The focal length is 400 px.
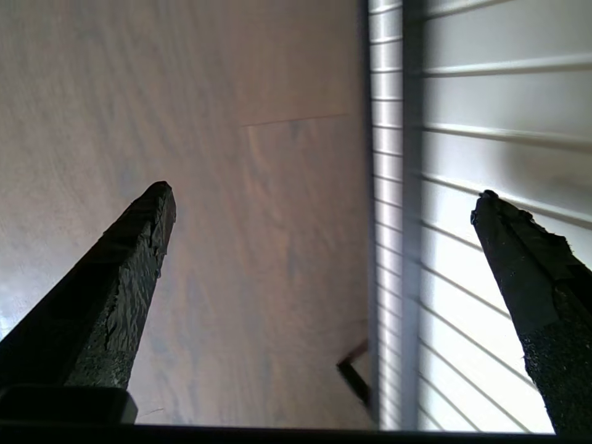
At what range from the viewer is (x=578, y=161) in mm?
168

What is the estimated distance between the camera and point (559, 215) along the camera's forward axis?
0.180 m

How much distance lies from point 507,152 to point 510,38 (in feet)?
0.174

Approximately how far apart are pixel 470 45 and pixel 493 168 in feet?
0.216

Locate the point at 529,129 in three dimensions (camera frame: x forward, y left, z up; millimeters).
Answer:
(186, -109, 43)

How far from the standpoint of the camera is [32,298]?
0.372 m

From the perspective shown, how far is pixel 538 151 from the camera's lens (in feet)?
0.605

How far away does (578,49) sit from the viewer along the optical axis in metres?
0.160

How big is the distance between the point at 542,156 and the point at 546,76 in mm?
35

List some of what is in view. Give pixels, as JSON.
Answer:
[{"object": "handle strip", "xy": [412, 185]}]

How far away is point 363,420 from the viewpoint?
0.570m

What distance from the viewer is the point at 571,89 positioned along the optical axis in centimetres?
16.5

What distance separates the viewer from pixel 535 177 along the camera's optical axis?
0.188 metres

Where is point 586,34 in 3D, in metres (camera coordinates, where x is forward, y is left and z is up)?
(0.156, -0.114, 0.073)
